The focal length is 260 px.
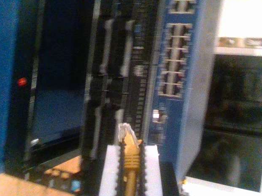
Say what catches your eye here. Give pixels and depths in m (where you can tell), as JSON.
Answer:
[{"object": "blue switch", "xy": [171, 80], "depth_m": 0.312}, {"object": "cable", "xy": [130, 163]}]

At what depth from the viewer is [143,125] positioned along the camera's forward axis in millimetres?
318

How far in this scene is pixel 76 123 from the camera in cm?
53.2

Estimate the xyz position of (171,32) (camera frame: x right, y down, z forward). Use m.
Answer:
(0.049, -0.079, 0.310)

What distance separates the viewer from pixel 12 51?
37.5 centimetres

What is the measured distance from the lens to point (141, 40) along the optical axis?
1.027ft

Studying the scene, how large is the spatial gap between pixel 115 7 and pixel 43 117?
222 mm

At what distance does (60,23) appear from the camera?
423 mm

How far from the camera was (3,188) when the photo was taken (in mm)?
374

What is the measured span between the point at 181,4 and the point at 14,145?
310mm

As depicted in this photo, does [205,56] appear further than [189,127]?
Yes

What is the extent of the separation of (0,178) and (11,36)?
0.209m

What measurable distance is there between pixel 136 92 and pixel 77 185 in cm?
14.7

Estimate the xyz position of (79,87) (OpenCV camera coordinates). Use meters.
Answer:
(-0.104, -0.021, 0.517)

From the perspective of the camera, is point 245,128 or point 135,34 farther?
point 245,128

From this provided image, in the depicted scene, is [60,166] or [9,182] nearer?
[9,182]

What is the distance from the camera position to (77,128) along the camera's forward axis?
1.773 ft

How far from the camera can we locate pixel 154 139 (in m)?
0.320
